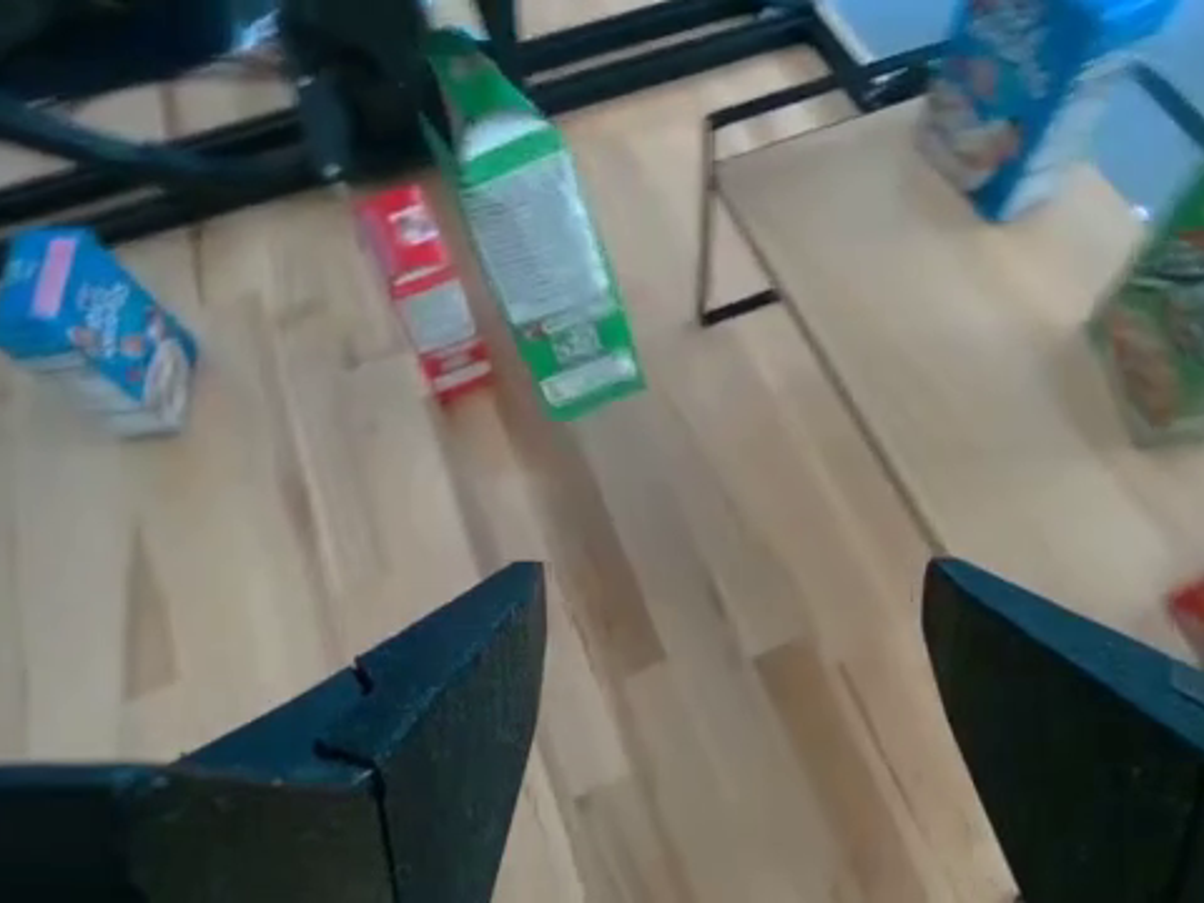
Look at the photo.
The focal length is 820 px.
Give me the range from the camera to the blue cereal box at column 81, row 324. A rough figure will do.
46 centimeters

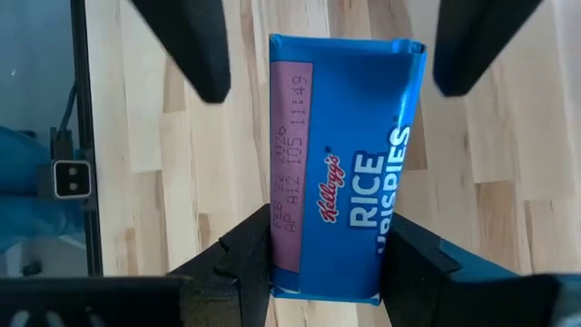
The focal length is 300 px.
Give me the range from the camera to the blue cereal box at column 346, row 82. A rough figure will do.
7 centimeters

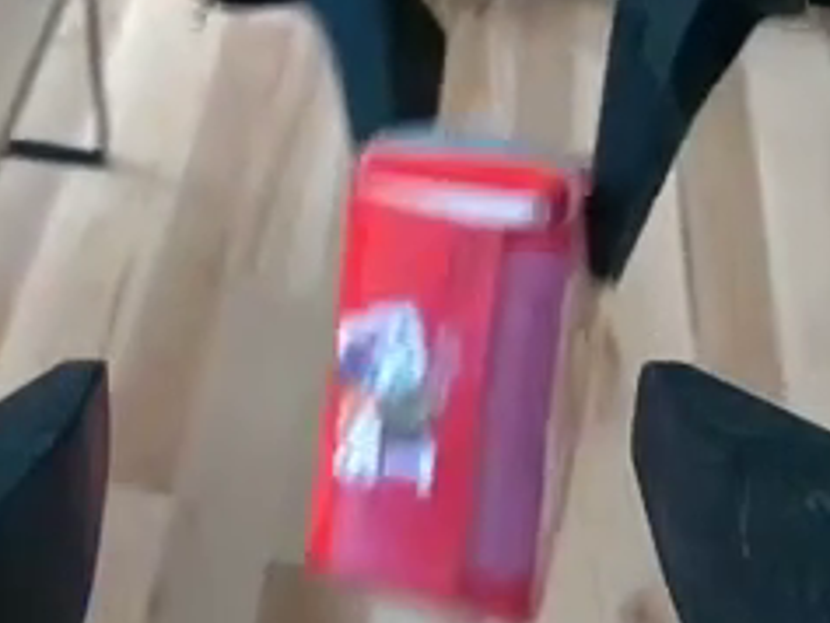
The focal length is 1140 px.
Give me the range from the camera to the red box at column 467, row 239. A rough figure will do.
18 centimeters

